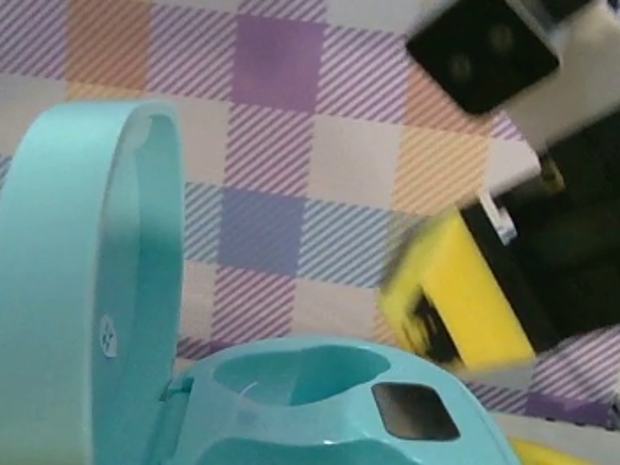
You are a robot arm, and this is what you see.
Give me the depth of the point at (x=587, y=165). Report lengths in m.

0.225 m

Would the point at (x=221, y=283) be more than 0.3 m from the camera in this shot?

yep

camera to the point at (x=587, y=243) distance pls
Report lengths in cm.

23.4 cm

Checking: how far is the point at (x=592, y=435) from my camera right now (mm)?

646 mm

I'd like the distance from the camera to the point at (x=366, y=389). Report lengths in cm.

8.7 cm

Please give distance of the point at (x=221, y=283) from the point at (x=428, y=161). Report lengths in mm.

259 mm

